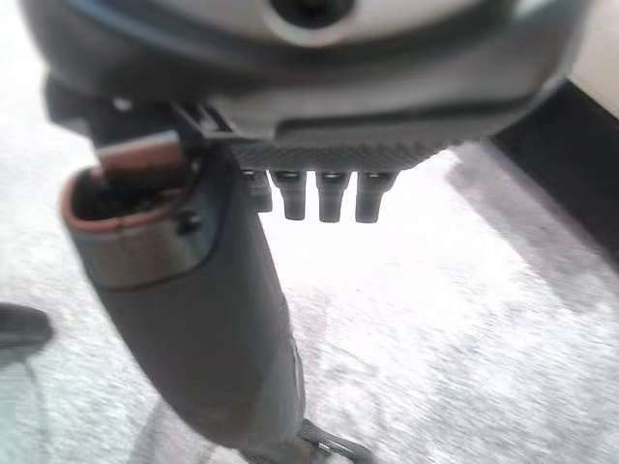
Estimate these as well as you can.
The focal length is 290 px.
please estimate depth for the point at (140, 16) about 1.6 inches
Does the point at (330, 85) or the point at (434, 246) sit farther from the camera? the point at (434, 246)
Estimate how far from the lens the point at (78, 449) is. about 14.8 inches
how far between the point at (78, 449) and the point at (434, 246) about 23.9 inches
